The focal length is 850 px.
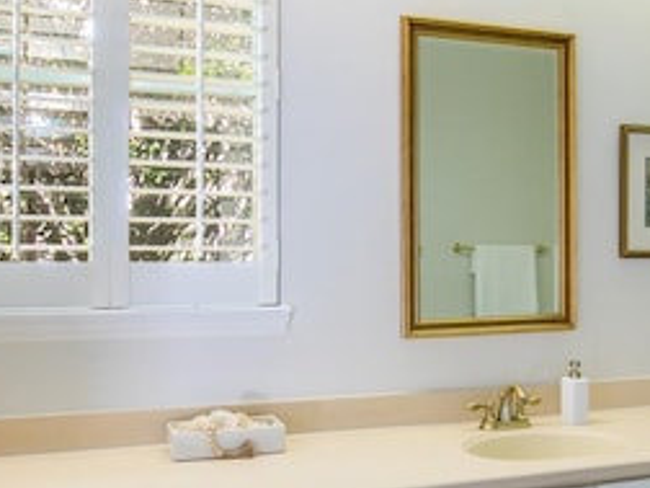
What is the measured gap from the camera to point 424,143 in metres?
2.51

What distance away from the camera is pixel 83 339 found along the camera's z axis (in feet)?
7.38

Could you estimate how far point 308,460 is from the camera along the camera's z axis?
2.09 metres

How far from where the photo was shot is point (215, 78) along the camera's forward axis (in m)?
2.34

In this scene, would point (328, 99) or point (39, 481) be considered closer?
point (39, 481)

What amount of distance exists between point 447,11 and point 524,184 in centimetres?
56

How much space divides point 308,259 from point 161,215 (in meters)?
0.40

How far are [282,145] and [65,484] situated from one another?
1.01 meters

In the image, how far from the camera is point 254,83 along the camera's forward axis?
7.76 ft

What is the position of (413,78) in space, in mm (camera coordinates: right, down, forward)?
(266, -475, 2495)

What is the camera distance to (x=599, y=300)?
8.77 feet

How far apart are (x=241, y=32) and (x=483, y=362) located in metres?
1.16

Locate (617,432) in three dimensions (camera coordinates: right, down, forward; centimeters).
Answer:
(85, 54, 234)

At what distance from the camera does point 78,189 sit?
2.25m

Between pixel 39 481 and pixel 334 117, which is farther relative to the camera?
pixel 334 117

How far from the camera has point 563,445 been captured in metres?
2.34

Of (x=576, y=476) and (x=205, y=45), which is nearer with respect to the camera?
(x=576, y=476)

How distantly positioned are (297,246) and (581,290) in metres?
0.94

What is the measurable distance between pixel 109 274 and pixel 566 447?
132 centimetres

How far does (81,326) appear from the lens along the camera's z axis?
7.34 ft

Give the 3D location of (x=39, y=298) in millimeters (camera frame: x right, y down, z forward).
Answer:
(-680, 138, 2220)
